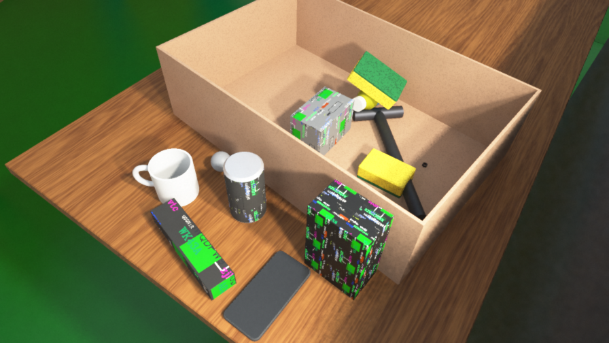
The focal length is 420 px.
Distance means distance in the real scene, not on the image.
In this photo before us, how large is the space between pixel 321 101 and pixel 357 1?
2.014 feet

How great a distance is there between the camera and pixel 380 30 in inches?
36.06

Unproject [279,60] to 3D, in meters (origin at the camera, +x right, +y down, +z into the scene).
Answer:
(-0.064, -0.284, 1.079)

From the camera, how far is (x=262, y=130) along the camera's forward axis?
0.704 metres

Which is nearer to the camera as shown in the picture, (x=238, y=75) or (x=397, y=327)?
(x=397, y=327)

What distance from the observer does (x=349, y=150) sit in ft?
2.868

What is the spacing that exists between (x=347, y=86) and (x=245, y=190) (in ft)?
1.512

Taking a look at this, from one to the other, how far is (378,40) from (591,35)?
72.9 centimetres

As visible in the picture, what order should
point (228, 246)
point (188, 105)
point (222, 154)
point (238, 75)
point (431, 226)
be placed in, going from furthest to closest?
1. point (238, 75)
2. point (188, 105)
3. point (222, 154)
4. point (228, 246)
5. point (431, 226)

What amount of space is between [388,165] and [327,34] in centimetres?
40.8

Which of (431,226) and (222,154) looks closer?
(431,226)

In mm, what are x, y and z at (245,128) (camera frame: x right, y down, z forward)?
(-104, -75, 743)

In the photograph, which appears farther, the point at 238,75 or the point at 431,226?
the point at 238,75

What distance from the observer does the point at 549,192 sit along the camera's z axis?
1.219 m

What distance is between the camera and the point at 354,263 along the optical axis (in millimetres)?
589

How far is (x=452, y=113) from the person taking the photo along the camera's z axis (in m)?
0.907

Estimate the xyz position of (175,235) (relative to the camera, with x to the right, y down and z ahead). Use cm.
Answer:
(-21.2, 10.5, 68.8)

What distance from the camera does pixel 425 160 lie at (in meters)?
0.860

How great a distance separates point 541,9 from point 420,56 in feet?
2.295

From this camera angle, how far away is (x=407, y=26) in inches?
47.93

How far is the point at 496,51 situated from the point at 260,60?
2.102 ft

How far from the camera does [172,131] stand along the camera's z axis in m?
0.901

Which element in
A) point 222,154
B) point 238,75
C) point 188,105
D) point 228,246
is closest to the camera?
point 228,246
